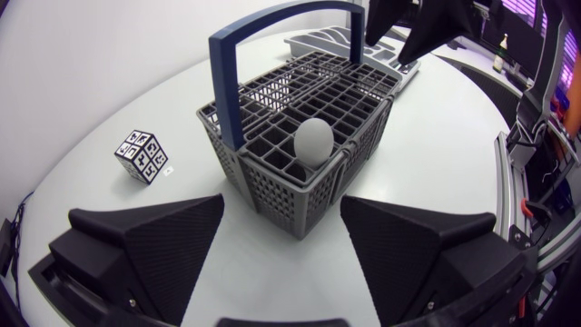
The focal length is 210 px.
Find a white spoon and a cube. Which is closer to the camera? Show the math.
White spoon: pixel (314, 143), depth: about 13.3 cm
Cube: pixel (143, 155), depth: about 26.5 cm
Comparison: 13.3 < 26.5
Closer to the camera: white spoon
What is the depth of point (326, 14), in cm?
101.5
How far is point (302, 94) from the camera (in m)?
0.21
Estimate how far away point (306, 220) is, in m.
0.18
